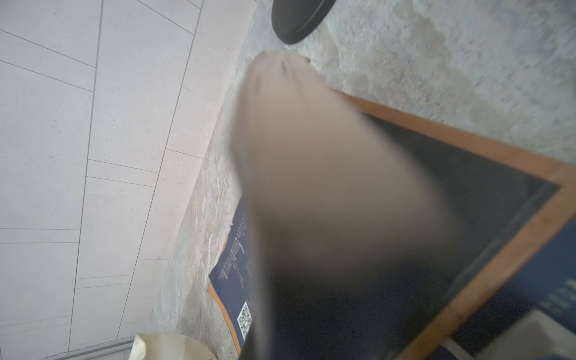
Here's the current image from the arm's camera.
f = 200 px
Query: What's the z-distance of the point at (103, 139) from the camera?
Result: Approximately 368 mm
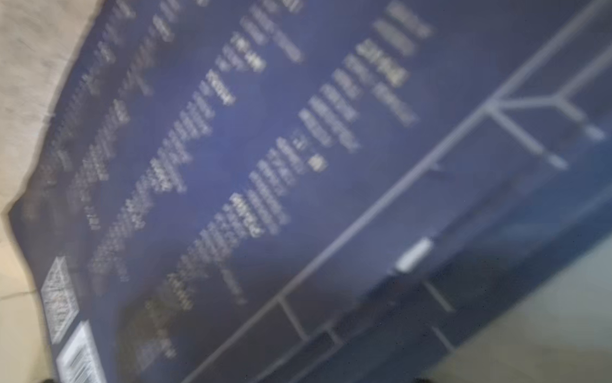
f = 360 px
Query: What's the z-distance of the point at (280, 166) from the camera?
Result: Approximately 81 mm
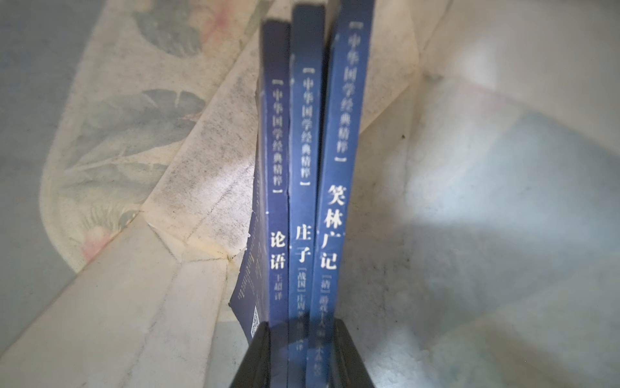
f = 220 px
Query: What's the z-distance of the point at (290, 341) from the camera?
Result: Approximately 91 mm
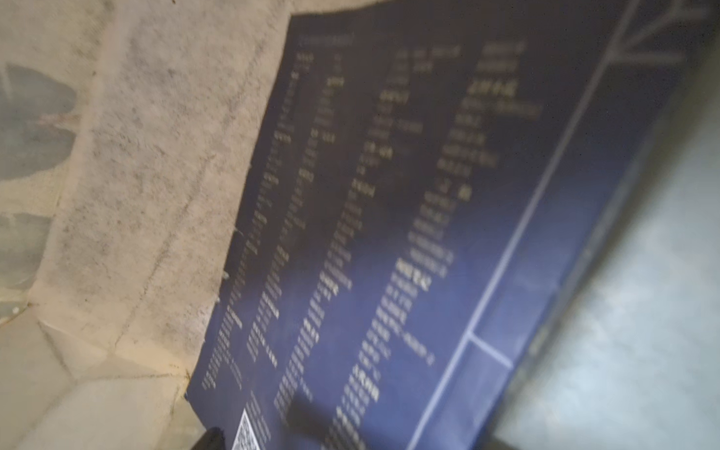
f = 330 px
Query: What's the z-distance of the point at (25, 173) from the camera?
Result: Approximately 127 mm
